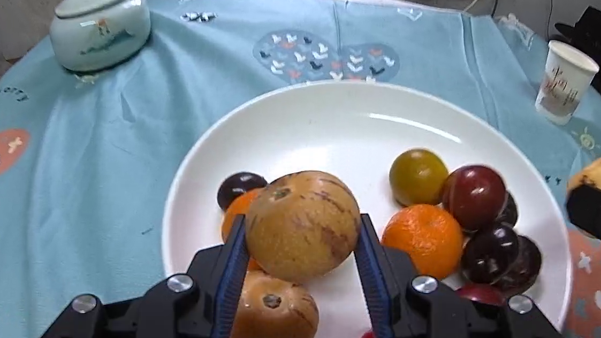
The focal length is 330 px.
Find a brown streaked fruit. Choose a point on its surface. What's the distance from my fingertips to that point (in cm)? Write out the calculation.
Where the fingertips would meet: at (300, 222), depth ≈ 13.1 cm
Brown streaked fruit: at (302, 224), depth ≈ 10.1 cm
Ahead = object depth − fingertip depth = 10.1 − 13.1 = -3.0 cm
Right of the fingertips ≈ 0.1 cm
Down from the fingertips ≈ -0.7 cm
Straight-line distance = √(ahead² + right² + down²) = √((-3.0)² + 0.1² + (-0.7)²) = 3.1 cm
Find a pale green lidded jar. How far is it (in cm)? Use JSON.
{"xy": [100, 24], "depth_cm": 30.1}
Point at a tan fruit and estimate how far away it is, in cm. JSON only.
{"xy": [274, 314], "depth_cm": 12.3}
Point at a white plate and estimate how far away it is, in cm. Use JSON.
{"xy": [354, 114], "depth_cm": 26.6}
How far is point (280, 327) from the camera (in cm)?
11.9
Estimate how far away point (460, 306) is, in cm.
6.7
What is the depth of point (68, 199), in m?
0.196
